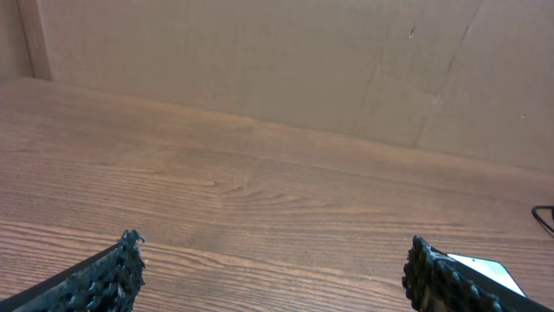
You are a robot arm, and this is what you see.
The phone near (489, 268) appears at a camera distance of 33.8cm.
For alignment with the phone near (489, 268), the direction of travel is right.
